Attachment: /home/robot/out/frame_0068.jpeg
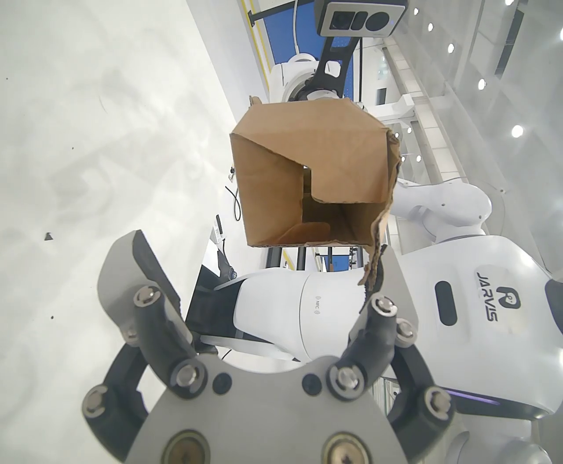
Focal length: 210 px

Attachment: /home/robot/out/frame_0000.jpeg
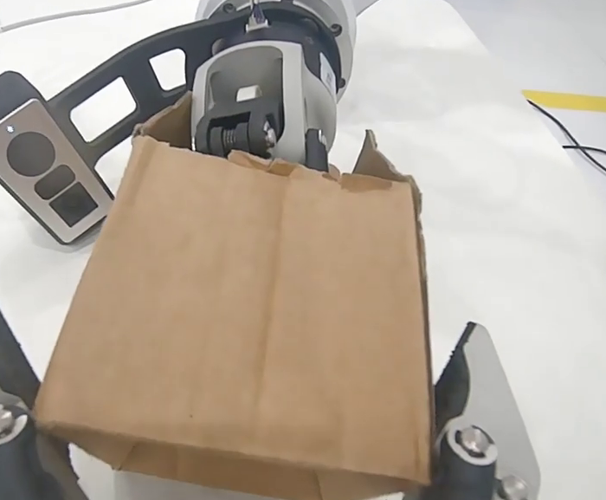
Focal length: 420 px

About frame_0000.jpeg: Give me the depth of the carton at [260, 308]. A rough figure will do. Somewhere near 9 centimetres.
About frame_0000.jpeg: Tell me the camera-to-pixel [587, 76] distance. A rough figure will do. Somewhere near 180 centimetres.
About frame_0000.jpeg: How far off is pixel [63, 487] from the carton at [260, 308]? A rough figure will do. Best guess: 5 centimetres.
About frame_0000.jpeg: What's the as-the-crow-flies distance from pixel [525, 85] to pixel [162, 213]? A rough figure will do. I'd say 190 centimetres.
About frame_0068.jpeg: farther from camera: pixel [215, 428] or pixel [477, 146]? Looks like pixel [477, 146].
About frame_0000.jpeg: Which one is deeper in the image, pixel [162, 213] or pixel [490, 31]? Pixel [490, 31] is more distant.
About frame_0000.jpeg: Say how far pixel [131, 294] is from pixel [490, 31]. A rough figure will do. It comes to 224 centimetres.
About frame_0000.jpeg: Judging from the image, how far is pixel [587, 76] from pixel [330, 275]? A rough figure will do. Close to 213 centimetres.
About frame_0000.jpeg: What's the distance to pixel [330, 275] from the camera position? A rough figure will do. The depth is 10 centimetres.
